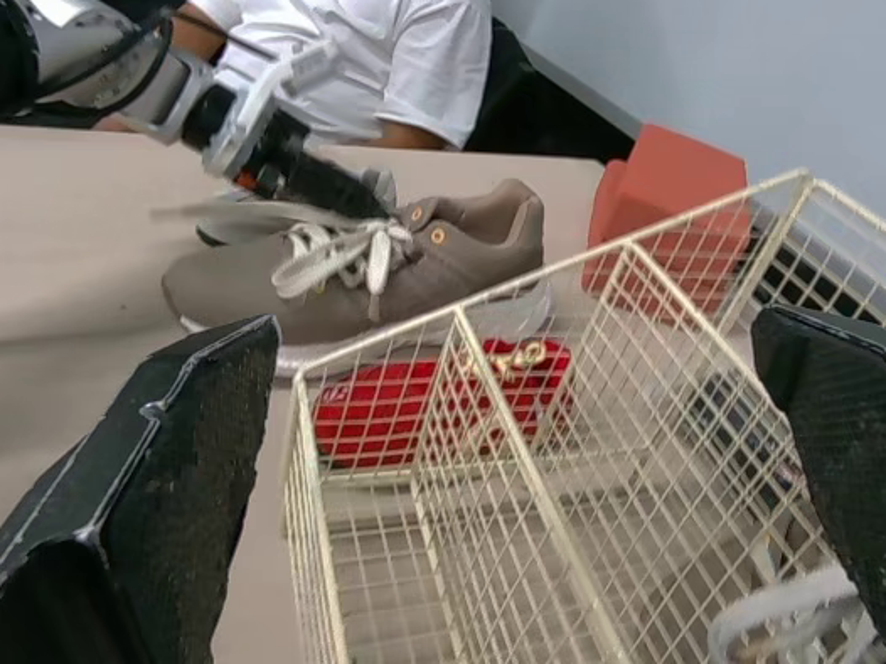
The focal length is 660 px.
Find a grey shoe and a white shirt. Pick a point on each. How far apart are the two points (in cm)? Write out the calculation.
Grey shoe: pixel (336, 277), depth ≈ 38.6 cm
White shirt: pixel (403, 5), depth ≈ 89.7 cm
Offset across the image ≈ 36.0 cm
Depth offset = 89.7 − 38.6 = 51.1 cm
Distance = √(offset across the image² + depth offset²) = √(36.0² + 51.1²) = 62.5 cm
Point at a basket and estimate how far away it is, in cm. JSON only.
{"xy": [428, 519], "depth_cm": 33.5}
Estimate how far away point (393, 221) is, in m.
0.42
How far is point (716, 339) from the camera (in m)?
0.23
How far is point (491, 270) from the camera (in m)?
0.42
